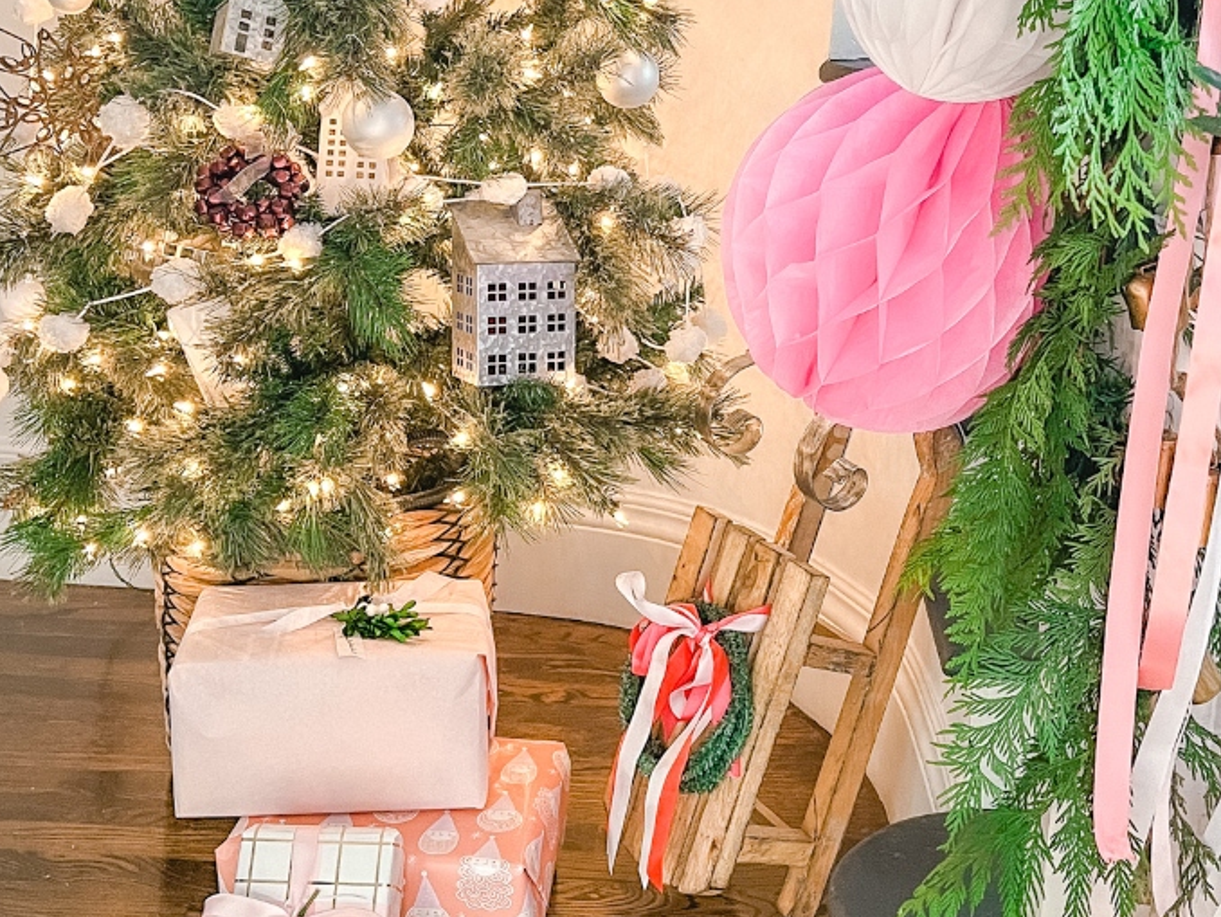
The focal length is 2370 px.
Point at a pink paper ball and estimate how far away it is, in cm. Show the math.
Pixel: (879, 254)
Edges: (856, 76), (904, 427)
Size in the image = √((904 − 856)² + (427 − 76)²) = 354 px
Physical size ≈ 24.4 cm
Distance from the camera = focal length × physical size ÷ size in the image = 2370 × 24.4 ÷ 354 = 163.4 cm
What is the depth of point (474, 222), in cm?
281.9
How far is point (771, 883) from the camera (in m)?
2.827
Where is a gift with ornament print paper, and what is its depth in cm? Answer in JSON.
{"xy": [476, 867], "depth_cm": 256.0}
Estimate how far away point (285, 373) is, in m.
2.850
